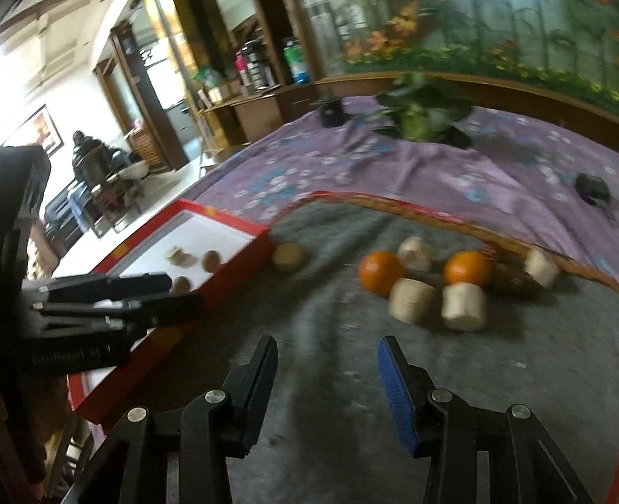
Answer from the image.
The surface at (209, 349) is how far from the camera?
approximately 8.3 inches

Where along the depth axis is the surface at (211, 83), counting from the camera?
approximately 66.9 inches

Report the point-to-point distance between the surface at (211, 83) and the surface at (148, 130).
approximately 85.6 inches

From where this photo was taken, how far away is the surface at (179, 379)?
approximately 7.7 inches

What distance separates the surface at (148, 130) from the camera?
approximately 123.9 inches

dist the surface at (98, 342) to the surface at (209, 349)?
approximately 5.4 inches

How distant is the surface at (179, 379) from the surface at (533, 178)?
approximately 18.5 inches

